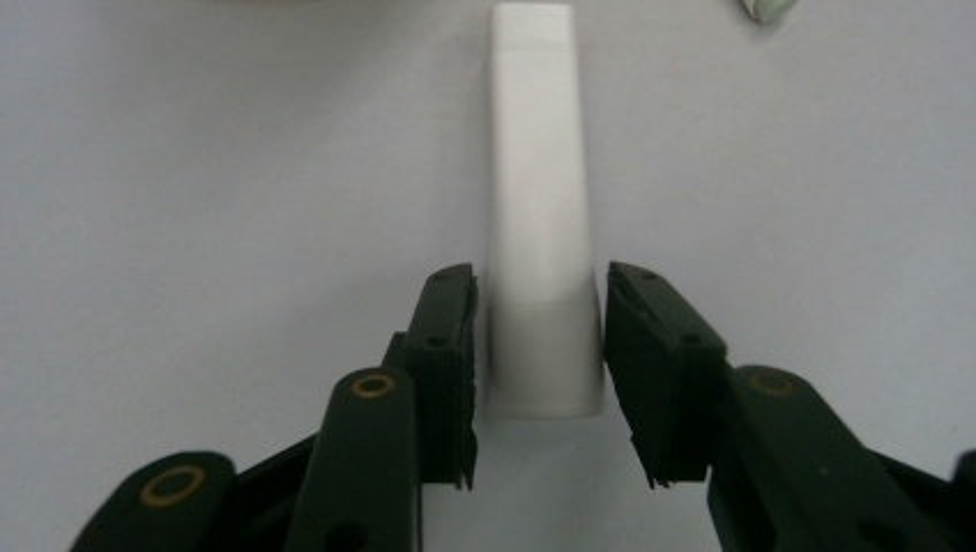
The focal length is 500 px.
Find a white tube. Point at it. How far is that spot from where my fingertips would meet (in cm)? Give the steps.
Where the fingertips would meet: pixel (531, 309), depth ≈ 11.4 cm
White tube: pixel (544, 304), depth ≈ 9.6 cm
Forward = object depth - fingertip depth = 9.6 - 11.4 = -1.8 cm
Right of the fingertips ≈ 0.1 cm
Down from the fingertips ≈ -0.2 cm
Straight-line distance = √(forward² + right² + down²) = √((-1.8)² + 0.1² + (-0.2)²) = 1.8 cm
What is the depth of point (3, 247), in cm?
11.4
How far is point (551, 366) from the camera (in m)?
0.085
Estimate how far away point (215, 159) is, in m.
0.120
